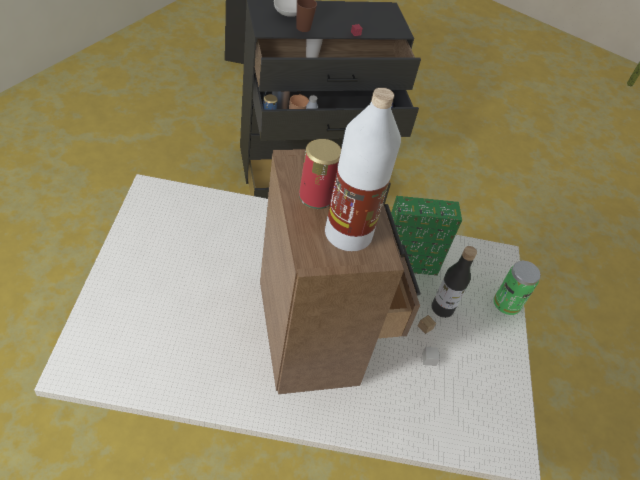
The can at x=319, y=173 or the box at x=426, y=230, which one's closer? the can
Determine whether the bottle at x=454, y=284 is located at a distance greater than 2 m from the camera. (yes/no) no
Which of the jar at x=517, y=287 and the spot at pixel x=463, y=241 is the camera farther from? the spot at pixel x=463, y=241
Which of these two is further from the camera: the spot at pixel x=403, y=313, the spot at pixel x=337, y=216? the spot at pixel x=403, y=313
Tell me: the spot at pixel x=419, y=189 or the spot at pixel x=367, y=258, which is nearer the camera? the spot at pixel x=367, y=258
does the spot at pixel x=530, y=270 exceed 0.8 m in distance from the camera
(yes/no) yes
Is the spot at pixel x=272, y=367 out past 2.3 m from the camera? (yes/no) no
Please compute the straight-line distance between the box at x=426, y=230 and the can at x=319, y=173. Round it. 0.5 m
